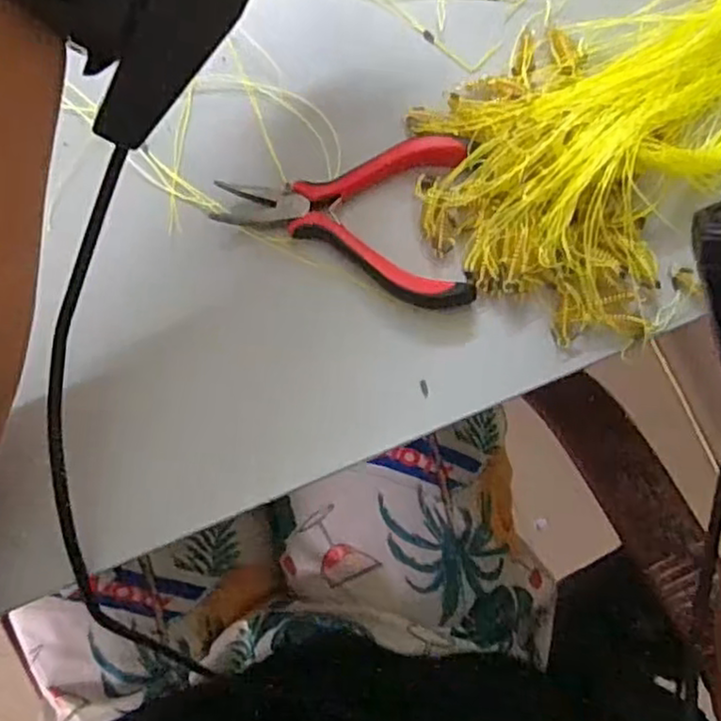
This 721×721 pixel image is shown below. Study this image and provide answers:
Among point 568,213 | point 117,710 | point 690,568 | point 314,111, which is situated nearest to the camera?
point 568,213

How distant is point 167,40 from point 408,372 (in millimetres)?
159

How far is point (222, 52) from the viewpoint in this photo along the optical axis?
32.6 cm

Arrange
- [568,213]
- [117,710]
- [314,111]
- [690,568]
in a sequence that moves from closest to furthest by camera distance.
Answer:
[568,213], [314,111], [690,568], [117,710]

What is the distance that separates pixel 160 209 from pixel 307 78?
0.309 feet

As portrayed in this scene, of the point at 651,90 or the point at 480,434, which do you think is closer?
the point at 651,90

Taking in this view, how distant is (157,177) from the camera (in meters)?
0.313

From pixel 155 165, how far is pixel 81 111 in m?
0.079

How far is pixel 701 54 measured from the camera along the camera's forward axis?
0.317 meters

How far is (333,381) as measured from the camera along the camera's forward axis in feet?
1.013

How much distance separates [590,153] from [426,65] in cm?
9.3

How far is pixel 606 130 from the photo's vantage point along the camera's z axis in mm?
292

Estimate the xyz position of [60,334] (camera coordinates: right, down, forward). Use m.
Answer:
(-0.111, -0.010, 0.255)

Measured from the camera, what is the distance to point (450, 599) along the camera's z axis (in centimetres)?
47.5

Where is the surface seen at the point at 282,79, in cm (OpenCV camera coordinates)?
(-3.7, -13.3, 32.7)

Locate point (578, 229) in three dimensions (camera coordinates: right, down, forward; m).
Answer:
(0.094, -0.056, 0.296)

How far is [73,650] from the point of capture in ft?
1.542

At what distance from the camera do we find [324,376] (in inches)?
12.17

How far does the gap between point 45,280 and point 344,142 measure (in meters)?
0.147

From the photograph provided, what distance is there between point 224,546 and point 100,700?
0.415ft

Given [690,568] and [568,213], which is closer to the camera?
[568,213]

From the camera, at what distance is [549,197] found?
295mm

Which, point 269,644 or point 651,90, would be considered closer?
point 651,90
